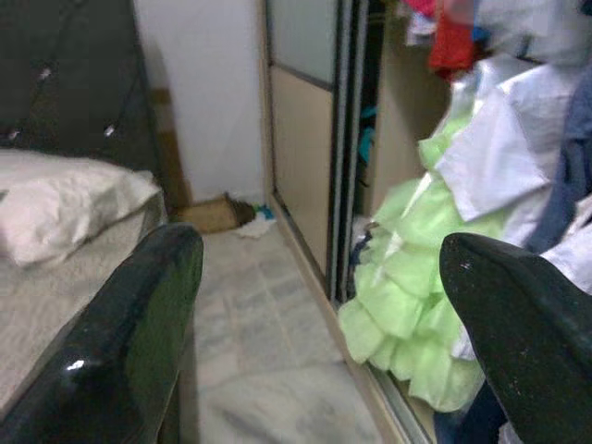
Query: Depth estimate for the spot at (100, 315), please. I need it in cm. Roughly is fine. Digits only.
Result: 6
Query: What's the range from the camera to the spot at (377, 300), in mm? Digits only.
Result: 718
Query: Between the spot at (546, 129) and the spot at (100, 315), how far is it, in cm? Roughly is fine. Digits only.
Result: 61
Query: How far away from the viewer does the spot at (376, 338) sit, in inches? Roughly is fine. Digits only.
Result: 28
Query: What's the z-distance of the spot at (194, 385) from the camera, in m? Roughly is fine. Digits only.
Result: 0.97
